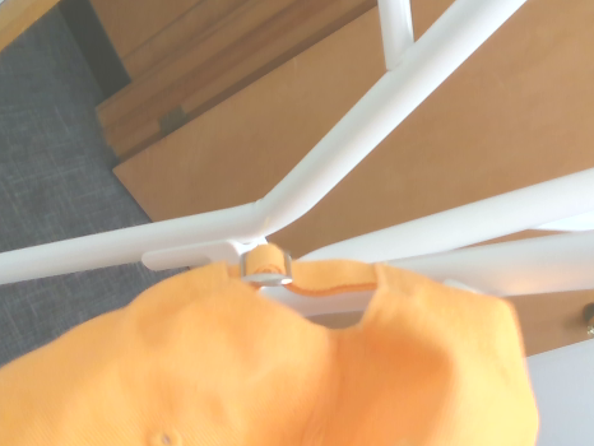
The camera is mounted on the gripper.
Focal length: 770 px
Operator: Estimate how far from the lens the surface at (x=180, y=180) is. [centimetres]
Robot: 168.5 cm
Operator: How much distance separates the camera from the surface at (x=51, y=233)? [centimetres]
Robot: 154.0 cm
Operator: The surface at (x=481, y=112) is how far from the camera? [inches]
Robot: 57.2 in
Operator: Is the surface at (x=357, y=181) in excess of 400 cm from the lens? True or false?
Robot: False
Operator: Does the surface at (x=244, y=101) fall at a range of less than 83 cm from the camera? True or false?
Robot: False
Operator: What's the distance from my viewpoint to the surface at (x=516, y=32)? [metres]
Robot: 1.380 m
